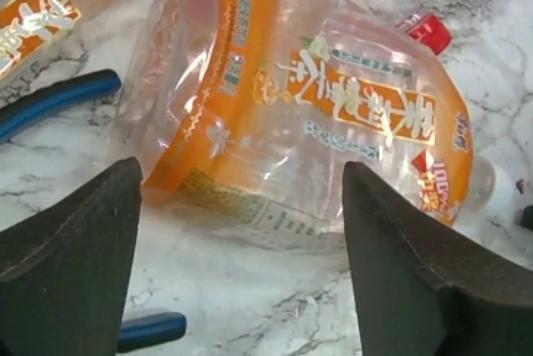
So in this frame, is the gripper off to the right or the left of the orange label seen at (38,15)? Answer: Right
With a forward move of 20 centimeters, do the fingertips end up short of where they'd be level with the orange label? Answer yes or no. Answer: No
